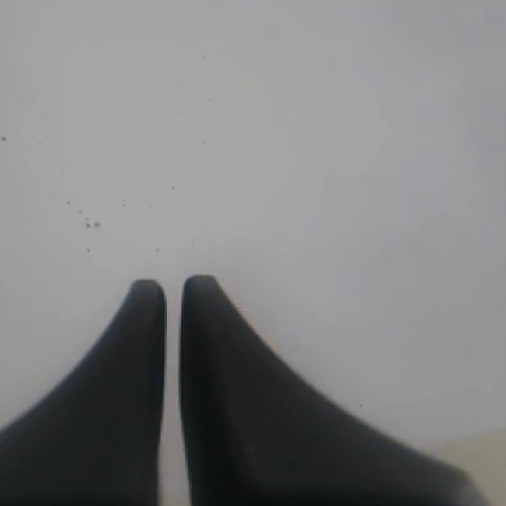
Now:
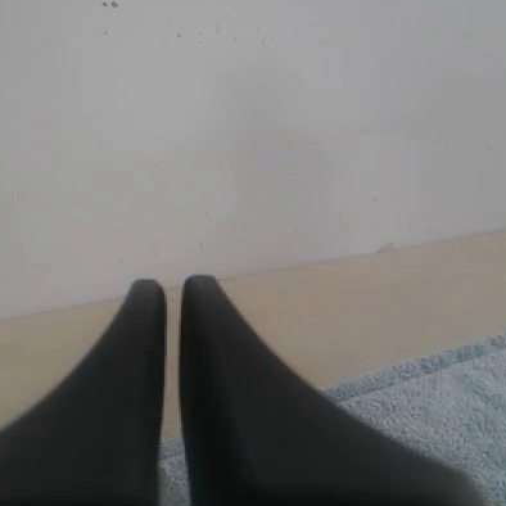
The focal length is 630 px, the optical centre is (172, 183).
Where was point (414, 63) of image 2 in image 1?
[381, 269]
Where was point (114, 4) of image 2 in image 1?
[98, 225]
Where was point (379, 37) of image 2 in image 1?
[345, 246]
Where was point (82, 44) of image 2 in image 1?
[68, 262]
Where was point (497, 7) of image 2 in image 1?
[449, 215]
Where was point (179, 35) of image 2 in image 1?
[158, 250]
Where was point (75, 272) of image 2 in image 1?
hidden
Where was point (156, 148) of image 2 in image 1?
hidden
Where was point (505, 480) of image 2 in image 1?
out of view
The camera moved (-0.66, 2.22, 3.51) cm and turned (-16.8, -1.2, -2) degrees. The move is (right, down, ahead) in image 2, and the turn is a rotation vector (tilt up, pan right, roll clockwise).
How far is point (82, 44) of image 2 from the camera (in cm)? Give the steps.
In image 1: (68, 262)
Lens distortion: small
Without the rotation = (68, 262) rotated by (16.8, 1.2, 2) degrees = (81, 72)
Shift in y = 72 - 44 = 28 px
Pixels from centre = 72 - 183 = -111 px
Depth = (focal length × move down - pixels from centre × move ahead) / shift = (630 × 2.22 - (-111) × 3.51) / 28 = (1398.6 - (-389.61)) / 28 = 1788.21 / 28 = 63.9 cm
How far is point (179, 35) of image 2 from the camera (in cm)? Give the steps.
In image 1: (158, 250)
Lens distortion: small
Without the rotation = (158, 250) rotated by (16.8, 1.2, 2) degrees = (172, 63)
Shift in y = 63 - 35 = 28 px
Pixels from centre = 63 - 183 = -120 px
Depth = (focal length × move down - pixels from centre × move ahead) / shift = (630 × 2.22 - (-120) × 3.51) / 28 = (1398.6 - (-421.2)) / 28 = 1819.8 / 28 = 65.0 cm
